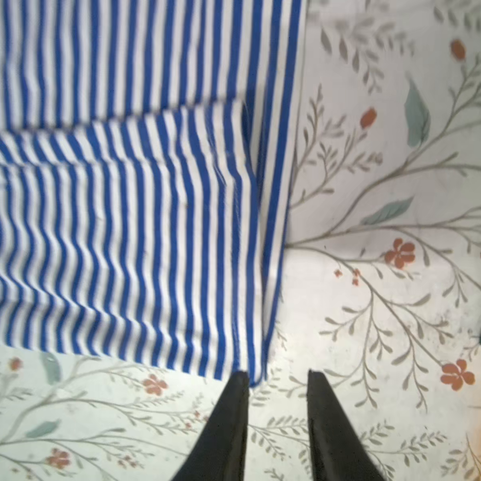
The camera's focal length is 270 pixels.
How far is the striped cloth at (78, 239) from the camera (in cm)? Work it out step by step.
True size ~ 12.4 cm
Opposite edges: (78, 128), (78, 352)
Size in pixels = 352 - 128 = 224 px
Depth = focal length * true size / size in pixels = 270 * 12.4 / 224 = 14.9 cm
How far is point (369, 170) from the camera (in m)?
0.142
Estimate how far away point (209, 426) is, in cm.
6.9
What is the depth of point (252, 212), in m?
0.147
